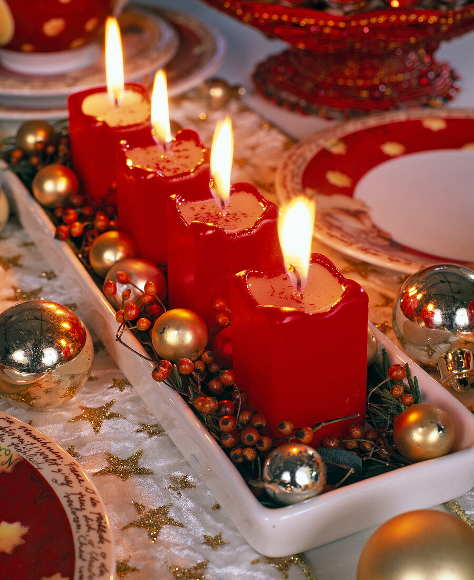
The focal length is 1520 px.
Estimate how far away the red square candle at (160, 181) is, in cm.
96.3
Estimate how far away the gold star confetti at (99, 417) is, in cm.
90.4
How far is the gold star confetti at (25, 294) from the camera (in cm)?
101.5
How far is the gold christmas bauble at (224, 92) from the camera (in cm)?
131.1
